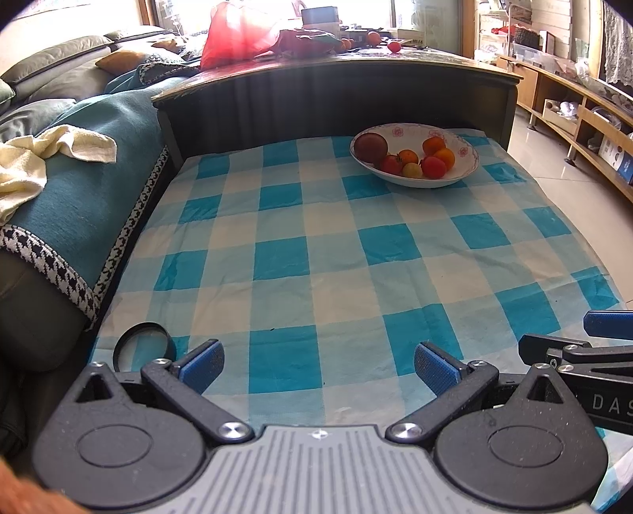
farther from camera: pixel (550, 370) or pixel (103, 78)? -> That's pixel (103, 78).
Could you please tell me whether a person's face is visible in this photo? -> No, there is no person's face visible in this photo.
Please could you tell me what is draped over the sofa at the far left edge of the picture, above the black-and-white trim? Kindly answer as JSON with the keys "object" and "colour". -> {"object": "cloth or towel", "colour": "cream"}
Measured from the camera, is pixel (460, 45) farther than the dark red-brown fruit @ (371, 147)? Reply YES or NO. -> YES
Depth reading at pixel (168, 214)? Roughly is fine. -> Close to 361 mm.
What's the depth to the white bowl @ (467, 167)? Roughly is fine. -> I'd say 334 mm.
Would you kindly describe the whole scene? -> The photo shows a living space with a low surface covered by a checked cloth in blue and white, on which a patterned bowl of fruit and a black ring-shaped object rest. A sofa with cushions and a blue cover is on the left, and a wooden shelf unit stands on the right. Dark gripper parts with blue pads are in the foreground.
